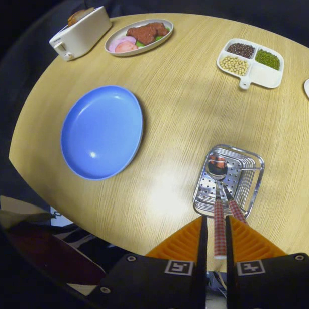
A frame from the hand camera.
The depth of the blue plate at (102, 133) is 33.3 centimeters.
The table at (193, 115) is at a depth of 29.8 centimeters.
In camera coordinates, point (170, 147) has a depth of 30.1 centimeters.
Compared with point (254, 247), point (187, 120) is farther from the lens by 22.5 centimeters.
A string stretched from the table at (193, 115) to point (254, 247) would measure 27.2 centimeters.
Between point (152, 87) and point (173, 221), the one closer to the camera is point (173, 221).
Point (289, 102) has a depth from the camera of 24.5 centimeters.
